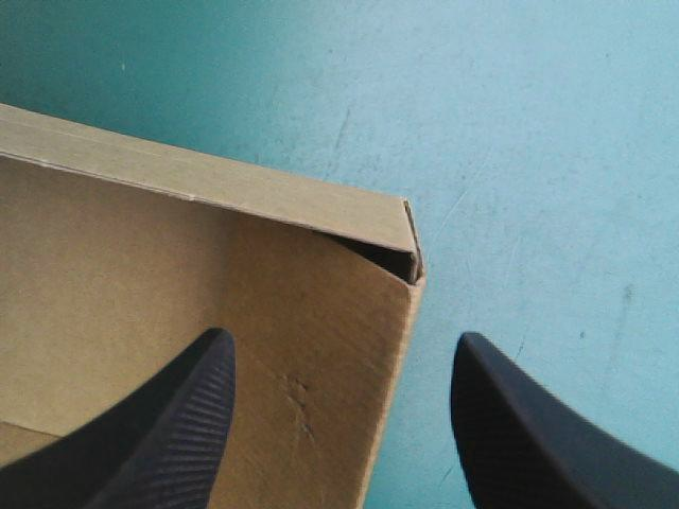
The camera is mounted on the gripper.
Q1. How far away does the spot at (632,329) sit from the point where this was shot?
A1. Roughly 12.5 inches

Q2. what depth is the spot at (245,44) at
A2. Roughly 12.8 inches

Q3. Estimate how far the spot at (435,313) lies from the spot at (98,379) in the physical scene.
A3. Roughly 7.6 inches

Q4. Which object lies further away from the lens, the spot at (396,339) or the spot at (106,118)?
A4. The spot at (106,118)

